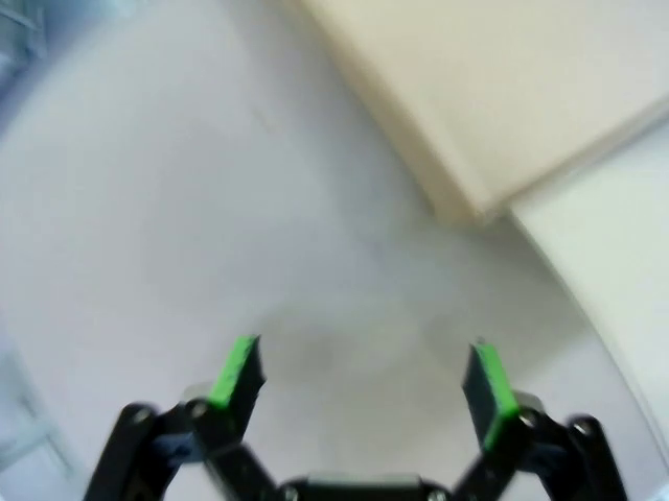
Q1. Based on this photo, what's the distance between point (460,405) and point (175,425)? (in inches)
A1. 6.8 inches

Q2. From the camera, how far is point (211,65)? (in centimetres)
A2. 21.1 centimetres

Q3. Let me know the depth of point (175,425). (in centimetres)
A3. 9.1 centimetres

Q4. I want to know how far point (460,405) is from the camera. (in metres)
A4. 0.207 metres

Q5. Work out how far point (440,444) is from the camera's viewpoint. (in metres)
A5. 0.212 metres

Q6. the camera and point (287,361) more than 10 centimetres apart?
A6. yes

